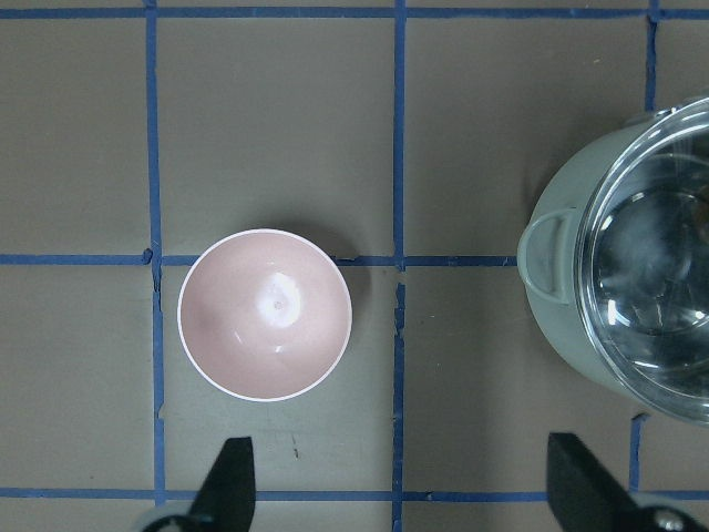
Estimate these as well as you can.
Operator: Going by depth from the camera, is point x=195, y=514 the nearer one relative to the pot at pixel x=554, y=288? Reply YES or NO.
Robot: YES.
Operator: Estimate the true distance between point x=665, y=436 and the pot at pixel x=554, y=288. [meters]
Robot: 0.244 m.
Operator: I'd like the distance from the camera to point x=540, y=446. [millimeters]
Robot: 514 mm.
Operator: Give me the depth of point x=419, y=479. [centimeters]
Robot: 51.6 cm.
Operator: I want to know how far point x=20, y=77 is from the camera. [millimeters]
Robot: 493 mm.
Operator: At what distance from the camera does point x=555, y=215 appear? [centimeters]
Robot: 40.8 cm.
